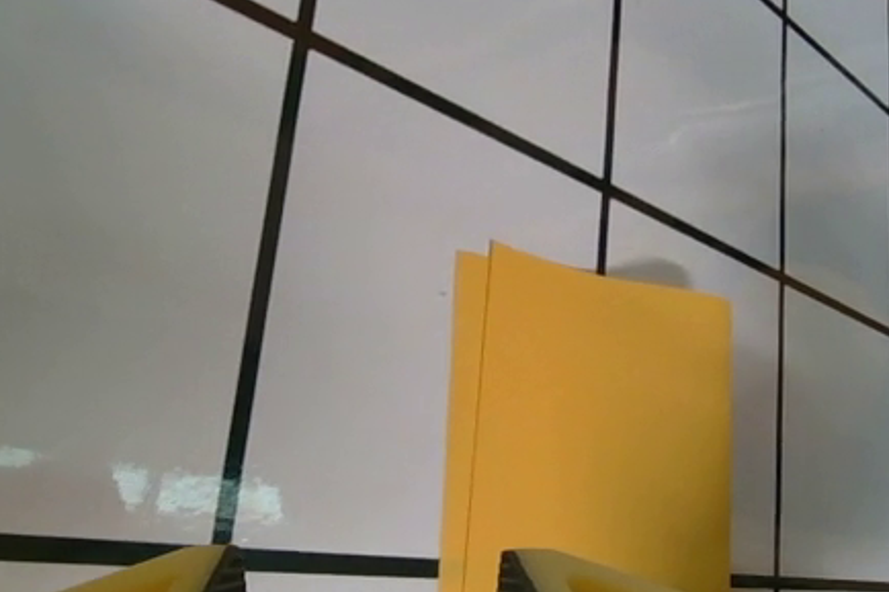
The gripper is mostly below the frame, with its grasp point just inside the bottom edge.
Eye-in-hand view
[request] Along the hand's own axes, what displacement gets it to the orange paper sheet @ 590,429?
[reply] Right: 5.6cm; down: 5.0cm; forward: 9.9cm.
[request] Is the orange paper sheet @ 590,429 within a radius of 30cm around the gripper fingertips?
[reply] Yep.
